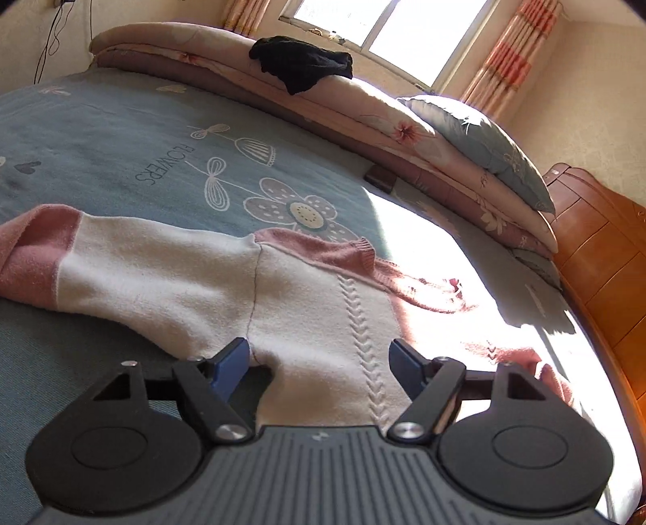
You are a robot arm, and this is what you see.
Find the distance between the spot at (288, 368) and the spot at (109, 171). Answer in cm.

30.7

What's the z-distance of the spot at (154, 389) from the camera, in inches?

3.2

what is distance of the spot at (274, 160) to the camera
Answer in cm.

50.5

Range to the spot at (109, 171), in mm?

283

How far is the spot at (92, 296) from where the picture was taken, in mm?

164

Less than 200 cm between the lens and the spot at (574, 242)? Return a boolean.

true

